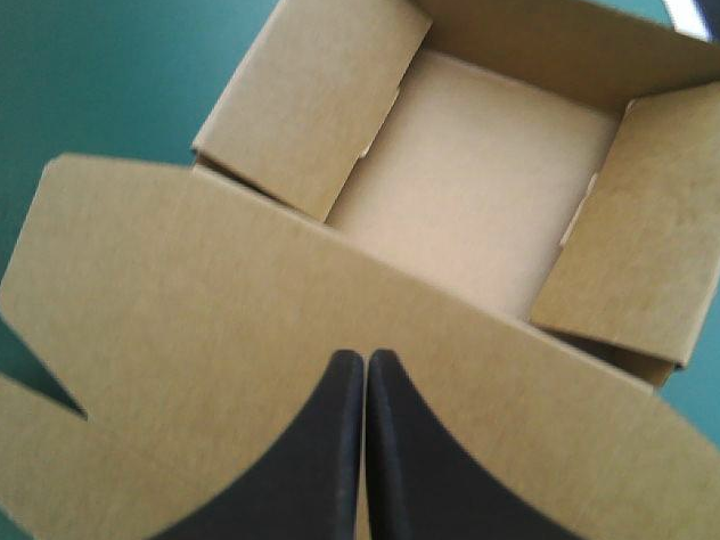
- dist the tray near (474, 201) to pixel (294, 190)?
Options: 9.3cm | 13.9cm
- 13.9cm
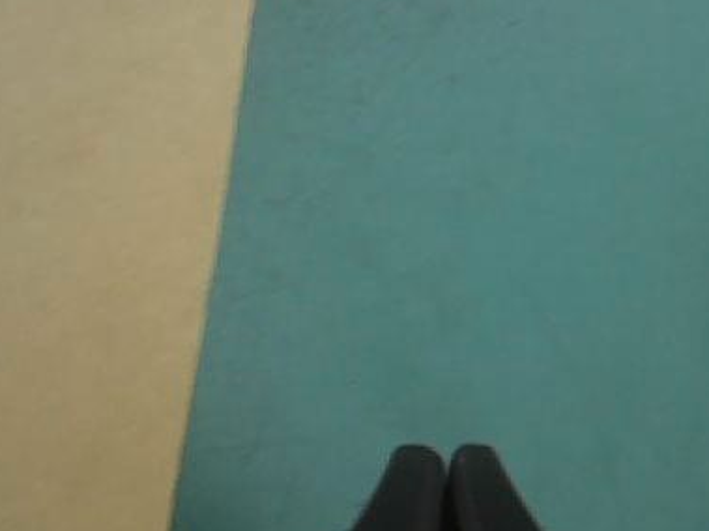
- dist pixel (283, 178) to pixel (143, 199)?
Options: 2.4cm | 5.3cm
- 5.3cm
